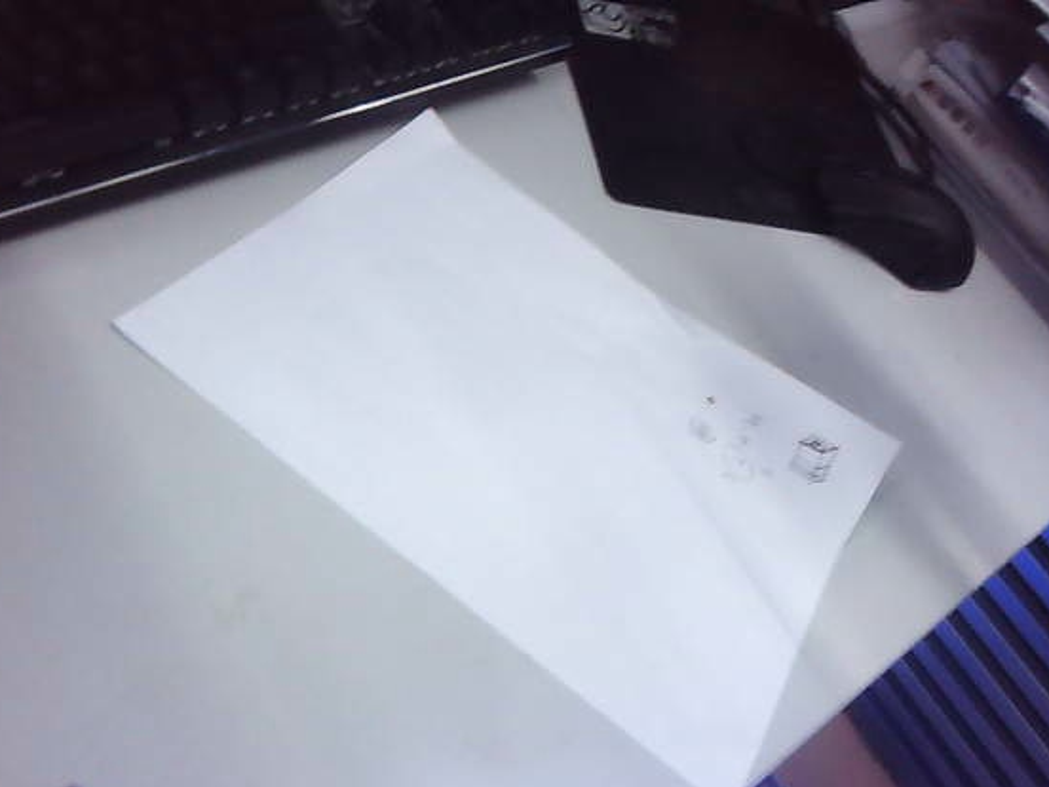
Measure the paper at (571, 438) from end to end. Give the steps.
Real size ≈ 29.2 cm
Opposite edges: (285, 213), (806, 623)
Apparent size = √((806 − 285)² + (623 − 213)²) = 663 px
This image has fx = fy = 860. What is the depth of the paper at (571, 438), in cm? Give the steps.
Distance from the camera = focal length × real size / apparent size = 860 × 29.2 / 663 = 37.9 cm
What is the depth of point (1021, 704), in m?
0.758
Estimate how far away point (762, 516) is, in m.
0.397
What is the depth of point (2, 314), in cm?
31.6
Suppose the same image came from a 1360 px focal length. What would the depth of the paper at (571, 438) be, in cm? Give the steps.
Distance from the camera = focal length × real size / apparent size = 1360 × 29.2 / 663 = 59.9 cm
